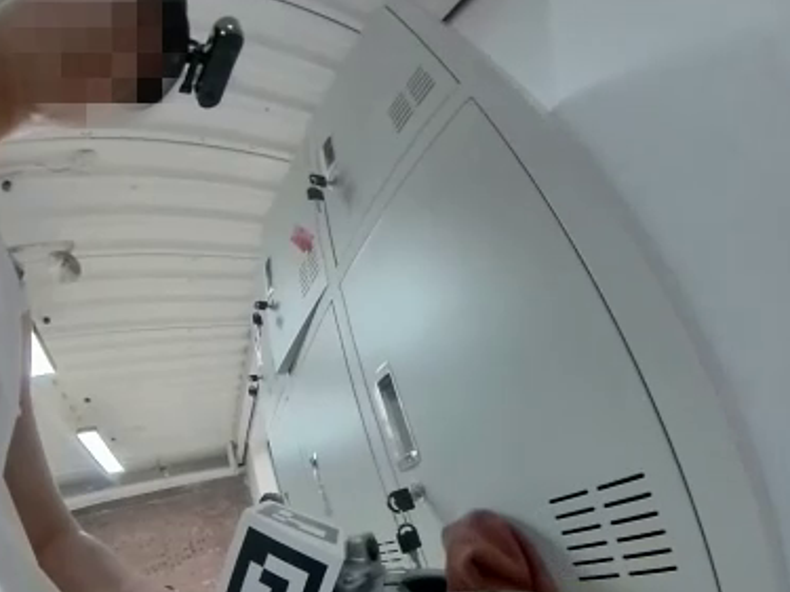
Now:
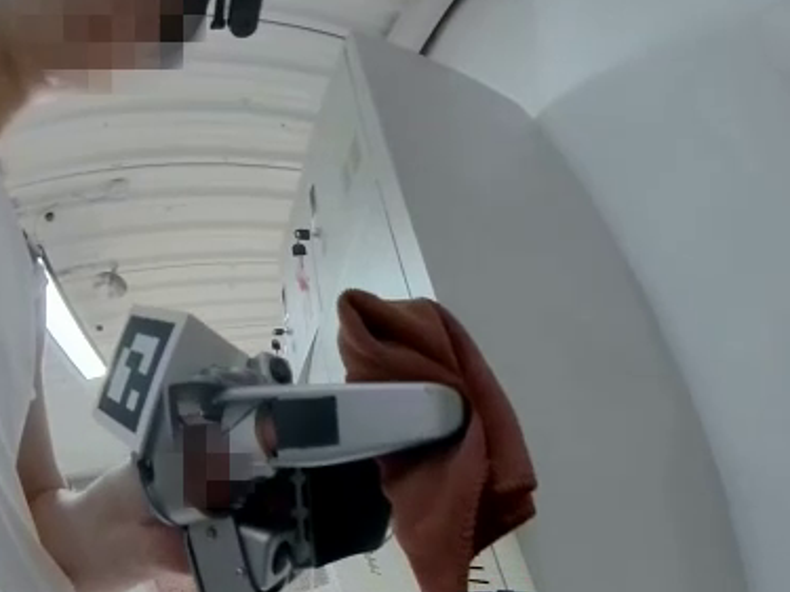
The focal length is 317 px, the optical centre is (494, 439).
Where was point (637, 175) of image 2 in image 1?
[667, 170]
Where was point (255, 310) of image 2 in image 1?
[220, 309]
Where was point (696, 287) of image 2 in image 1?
[729, 275]
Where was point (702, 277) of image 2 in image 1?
[735, 265]
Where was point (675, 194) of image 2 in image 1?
[705, 190]
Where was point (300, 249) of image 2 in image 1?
[314, 195]
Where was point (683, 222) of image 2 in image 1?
[714, 215]
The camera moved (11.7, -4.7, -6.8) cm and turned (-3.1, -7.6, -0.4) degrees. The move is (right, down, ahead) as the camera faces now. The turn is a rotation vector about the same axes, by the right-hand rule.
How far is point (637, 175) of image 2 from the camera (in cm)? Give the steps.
In image 1: (667, 170)
Lens distortion: too large to triangulate
Estimated depth: about 41.3 cm
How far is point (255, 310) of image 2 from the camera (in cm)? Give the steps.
In image 1: (220, 309)
Lens distortion: too large to triangulate
Estimated depth: about 202.6 cm
